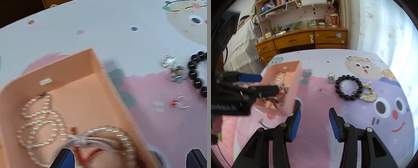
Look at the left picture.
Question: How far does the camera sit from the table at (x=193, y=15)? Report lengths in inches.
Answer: roughly 14 in

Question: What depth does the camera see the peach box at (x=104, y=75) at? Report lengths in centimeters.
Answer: roughly 21 cm

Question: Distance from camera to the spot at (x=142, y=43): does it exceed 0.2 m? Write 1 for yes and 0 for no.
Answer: 1

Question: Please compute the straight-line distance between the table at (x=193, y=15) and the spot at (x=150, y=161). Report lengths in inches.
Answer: roughly 12 in

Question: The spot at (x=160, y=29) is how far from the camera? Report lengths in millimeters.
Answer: roughly 317 mm

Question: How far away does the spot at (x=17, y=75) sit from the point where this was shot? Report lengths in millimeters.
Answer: roughly 279 mm

